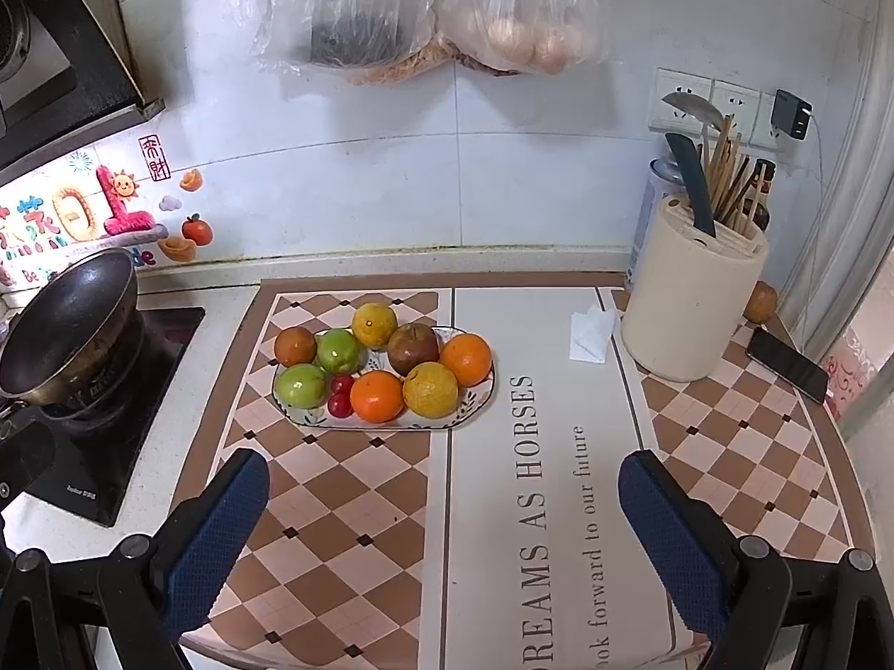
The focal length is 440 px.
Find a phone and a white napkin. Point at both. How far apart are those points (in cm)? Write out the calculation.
Phone: pixel (790, 364), depth ≈ 51.0 cm
White napkin: pixel (593, 329), depth ≈ 55.9 cm
Difference in the image plane ≈ 33.3 cm
Depth difference = 55.9 - 51.0 = 4.9 cm
Straight-line distance = √(difference in the image plane² + depth difference²) = √(33.3² + 4.9²) = 33.7 cm
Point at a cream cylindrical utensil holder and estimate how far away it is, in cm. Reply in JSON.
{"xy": [695, 281], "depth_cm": 42.1}
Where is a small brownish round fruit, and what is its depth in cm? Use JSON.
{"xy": [293, 348], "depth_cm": 51.5}
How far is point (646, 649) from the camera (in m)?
0.300
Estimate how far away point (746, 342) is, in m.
0.559
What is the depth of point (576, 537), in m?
0.395
